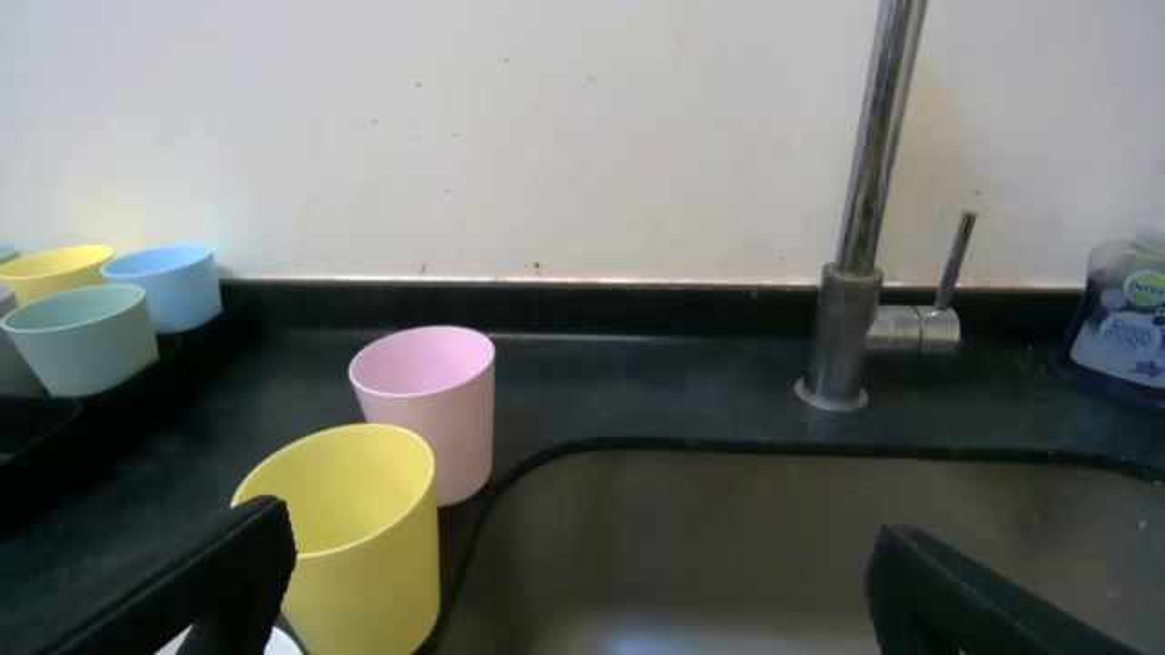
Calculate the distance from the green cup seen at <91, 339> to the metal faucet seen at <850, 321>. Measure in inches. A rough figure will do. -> 19 in.
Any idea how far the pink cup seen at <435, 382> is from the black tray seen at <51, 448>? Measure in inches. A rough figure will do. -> 9 in.
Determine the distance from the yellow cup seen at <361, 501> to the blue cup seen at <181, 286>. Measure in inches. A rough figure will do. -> 12 in.
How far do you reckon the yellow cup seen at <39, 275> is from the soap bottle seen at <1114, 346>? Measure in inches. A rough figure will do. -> 31 in.
